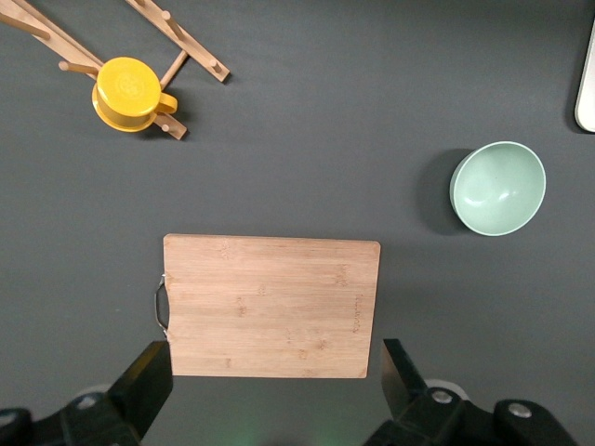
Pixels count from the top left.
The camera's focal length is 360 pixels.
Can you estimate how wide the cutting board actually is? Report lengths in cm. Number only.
32.3

